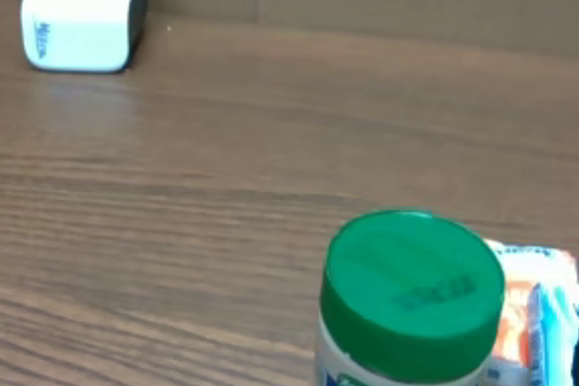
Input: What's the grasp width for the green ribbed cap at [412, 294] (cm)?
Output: Roughly 6.0cm.
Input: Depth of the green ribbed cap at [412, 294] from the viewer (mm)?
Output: Roughly 227mm.
